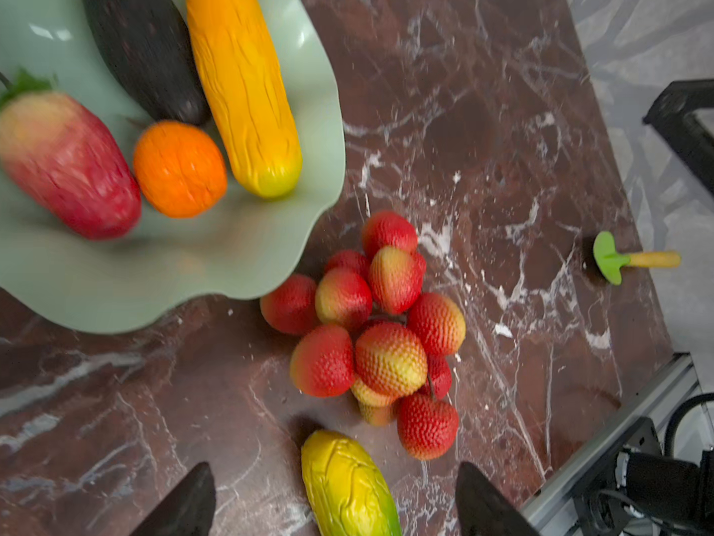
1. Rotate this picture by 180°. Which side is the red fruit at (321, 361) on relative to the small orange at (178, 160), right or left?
left
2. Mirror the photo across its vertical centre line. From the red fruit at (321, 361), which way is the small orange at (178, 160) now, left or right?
right
